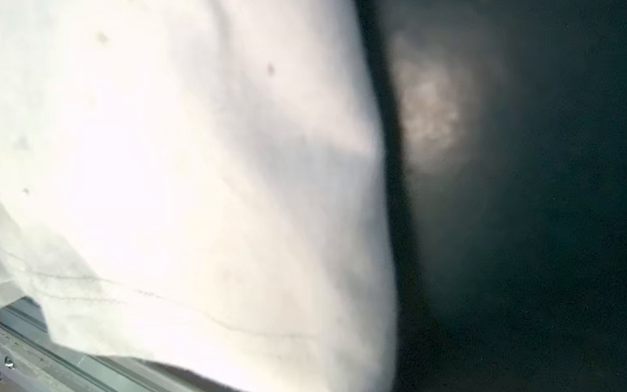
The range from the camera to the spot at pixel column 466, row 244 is 6.3 cm.
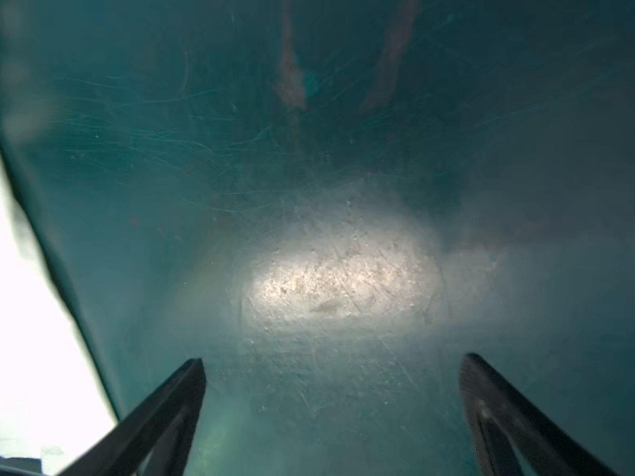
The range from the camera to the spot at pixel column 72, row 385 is 26.9 cm.
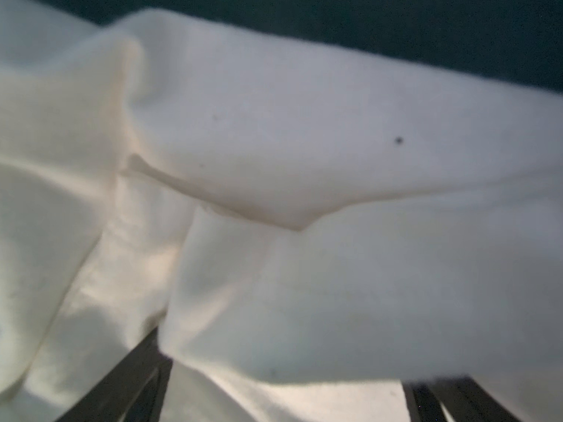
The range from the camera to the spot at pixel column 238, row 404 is 11.9 cm.
